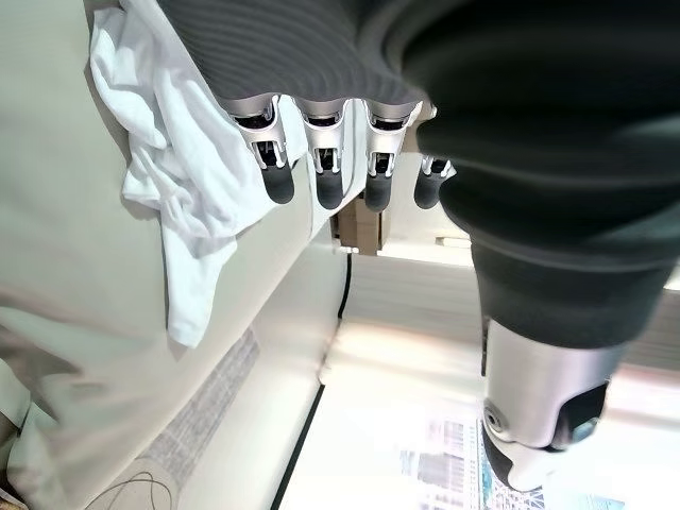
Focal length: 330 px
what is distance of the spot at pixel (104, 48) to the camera The spot at pixel (104, 48) sits about 26.6 cm away.
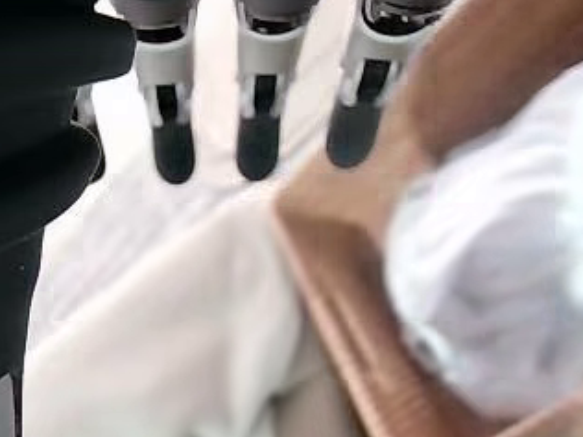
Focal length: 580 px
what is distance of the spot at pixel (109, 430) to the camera The spot at pixel (109, 430) sits about 37.0 cm away.
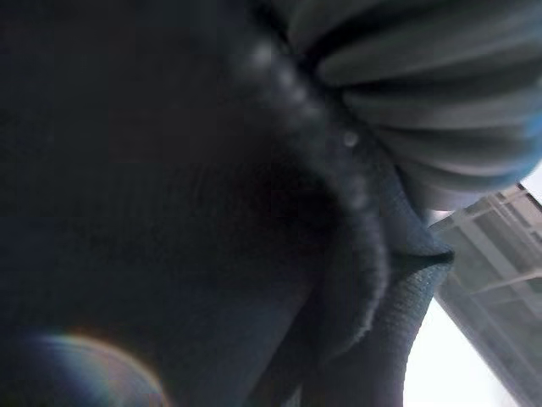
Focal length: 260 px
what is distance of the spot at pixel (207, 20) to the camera The spot at pixel (207, 20) sits about 6.6 cm away.
